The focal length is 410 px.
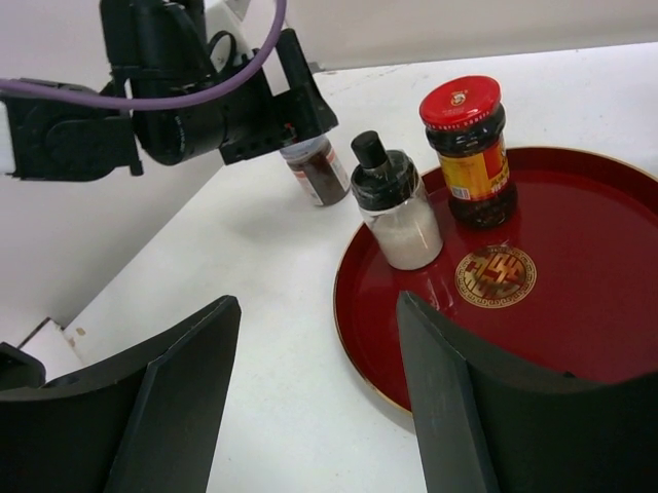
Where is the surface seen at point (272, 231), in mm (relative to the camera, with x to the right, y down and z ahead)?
(-81, -26, 565)

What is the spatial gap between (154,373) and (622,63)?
2.000 ft

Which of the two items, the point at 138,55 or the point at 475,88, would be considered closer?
the point at 138,55

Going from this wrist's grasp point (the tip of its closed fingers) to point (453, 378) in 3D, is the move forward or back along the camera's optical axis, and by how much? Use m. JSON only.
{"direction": "back", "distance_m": 0.068}

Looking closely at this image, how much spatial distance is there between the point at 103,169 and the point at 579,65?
56.1 cm

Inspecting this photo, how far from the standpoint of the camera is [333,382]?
371mm

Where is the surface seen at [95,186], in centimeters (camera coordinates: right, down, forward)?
(-40.2, -10.9, 68.3)

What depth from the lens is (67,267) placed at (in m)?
0.682

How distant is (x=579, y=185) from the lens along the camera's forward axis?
391 mm

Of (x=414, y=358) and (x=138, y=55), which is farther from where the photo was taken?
(x=138, y=55)

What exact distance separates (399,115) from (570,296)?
0.392 metres

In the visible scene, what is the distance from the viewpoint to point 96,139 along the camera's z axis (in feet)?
0.926

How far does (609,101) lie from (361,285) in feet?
1.144

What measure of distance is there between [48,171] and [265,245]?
0.300 metres

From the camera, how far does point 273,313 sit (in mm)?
461

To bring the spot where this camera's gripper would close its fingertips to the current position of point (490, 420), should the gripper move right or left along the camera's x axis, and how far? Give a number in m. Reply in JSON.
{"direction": "right", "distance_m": 0.030}

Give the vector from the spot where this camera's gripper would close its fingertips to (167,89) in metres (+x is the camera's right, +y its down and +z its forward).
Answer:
(-0.115, -0.137, 0.144)

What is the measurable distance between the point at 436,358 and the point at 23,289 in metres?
0.756

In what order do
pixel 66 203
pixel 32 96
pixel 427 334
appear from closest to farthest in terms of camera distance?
pixel 427 334, pixel 32 96, pixel 66 203

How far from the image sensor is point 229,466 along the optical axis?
361 mm

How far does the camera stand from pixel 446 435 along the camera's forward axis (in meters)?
0.088

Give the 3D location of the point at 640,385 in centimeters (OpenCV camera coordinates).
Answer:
(2.8, 1.2, 3.7)

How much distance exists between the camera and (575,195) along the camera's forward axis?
1.268ft

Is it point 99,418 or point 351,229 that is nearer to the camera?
point 99,418

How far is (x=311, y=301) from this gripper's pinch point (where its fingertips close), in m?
0.303

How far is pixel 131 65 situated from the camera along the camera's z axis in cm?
28.7

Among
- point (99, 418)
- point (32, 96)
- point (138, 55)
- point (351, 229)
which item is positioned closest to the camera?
point (99, 418)
